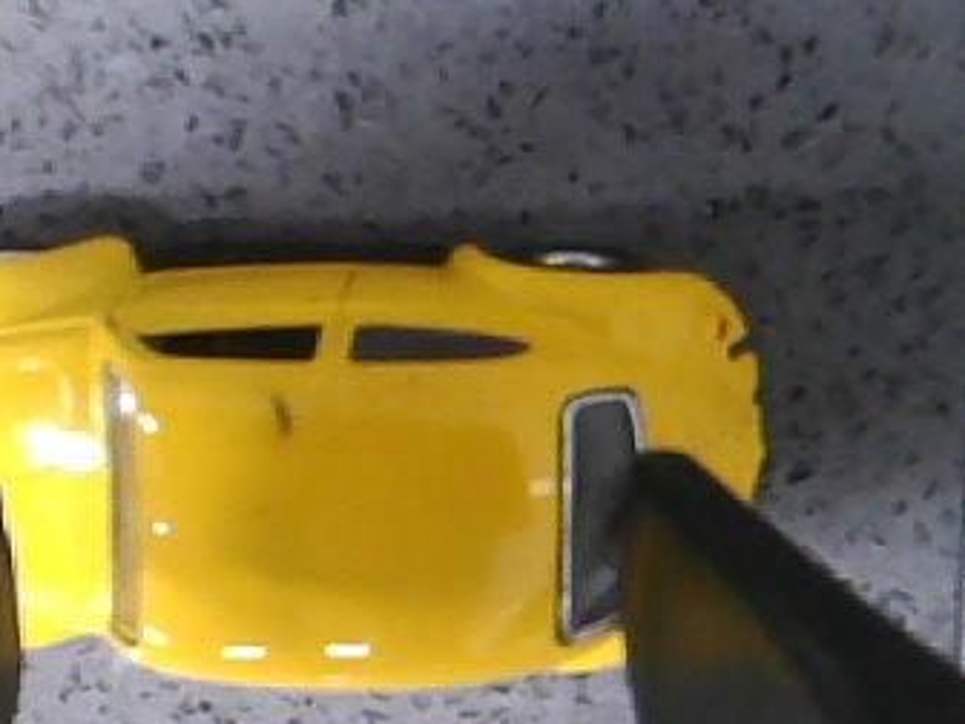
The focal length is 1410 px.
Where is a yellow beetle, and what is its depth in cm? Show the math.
Position in the image: (311, 475)
Edge pixels: (310, 684), (317, 264)
Size in pixels = sqrt((317 - 310)**2 + (684 - 264)**2) = 420 px
True size ~ 4.4 cm
Depth = focal length * true size / size in pixels = 1410 * 4.4 / 420 = 14.8 cm
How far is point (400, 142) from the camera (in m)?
0.173
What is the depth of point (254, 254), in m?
0.177
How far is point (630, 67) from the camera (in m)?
0.169
